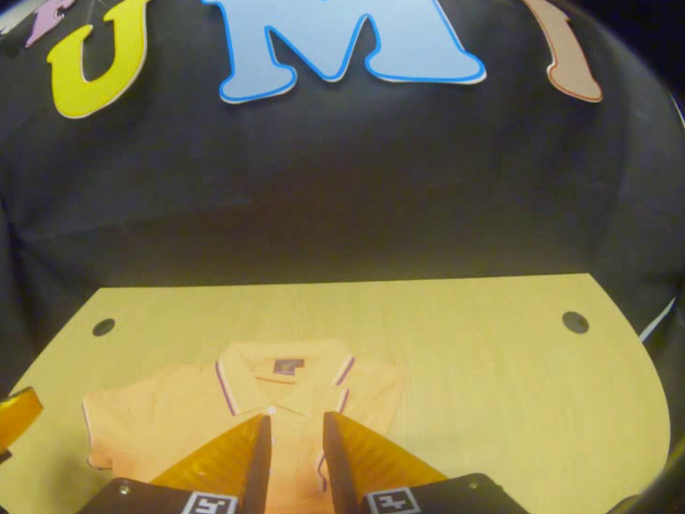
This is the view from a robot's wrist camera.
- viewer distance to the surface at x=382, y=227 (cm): 47.8
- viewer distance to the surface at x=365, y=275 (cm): 53.5
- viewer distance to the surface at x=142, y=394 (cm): 29.2
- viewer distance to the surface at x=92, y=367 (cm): 32.8
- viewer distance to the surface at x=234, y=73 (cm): 33.8
